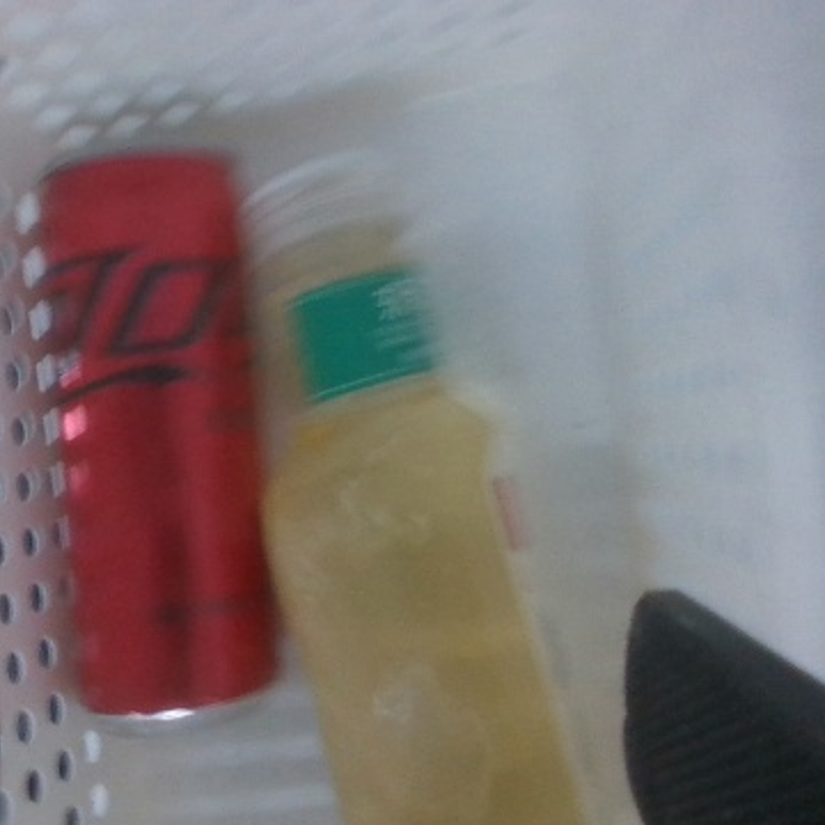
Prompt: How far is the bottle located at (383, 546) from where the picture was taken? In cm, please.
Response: Around 22.9 cm.

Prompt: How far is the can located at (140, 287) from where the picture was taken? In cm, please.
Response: Around 26.2 cm.

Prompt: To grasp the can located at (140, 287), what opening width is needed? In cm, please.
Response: Around 5.2 cm.

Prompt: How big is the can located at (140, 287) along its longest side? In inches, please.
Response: Around 5.7 in.

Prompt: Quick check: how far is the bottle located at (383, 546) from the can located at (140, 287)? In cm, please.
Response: Around 9.1 cm.

